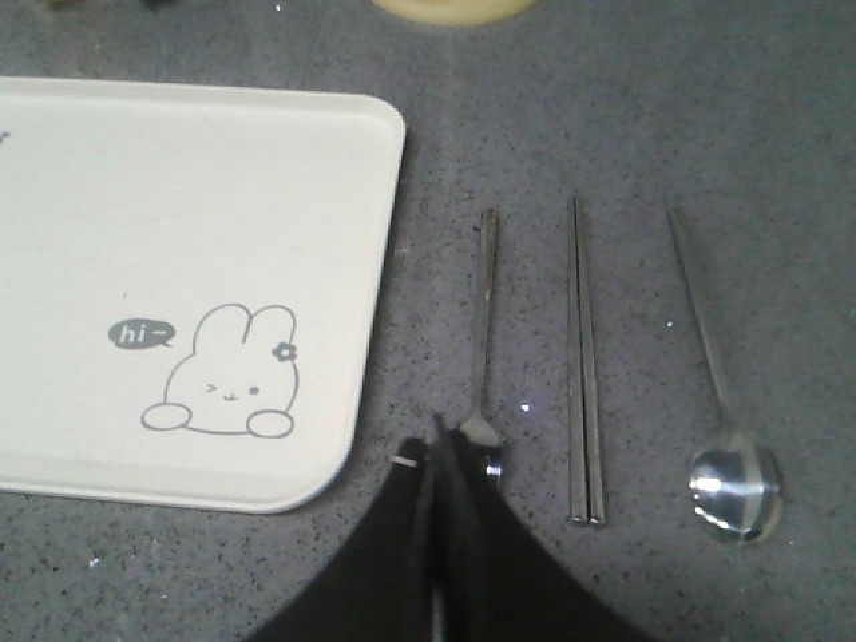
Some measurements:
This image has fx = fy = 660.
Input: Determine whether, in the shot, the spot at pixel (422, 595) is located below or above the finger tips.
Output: below
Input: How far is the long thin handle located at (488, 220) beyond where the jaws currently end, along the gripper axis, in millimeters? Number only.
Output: 258
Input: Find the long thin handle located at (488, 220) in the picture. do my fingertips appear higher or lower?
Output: lower
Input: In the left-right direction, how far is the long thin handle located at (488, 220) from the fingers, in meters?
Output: right 0.031
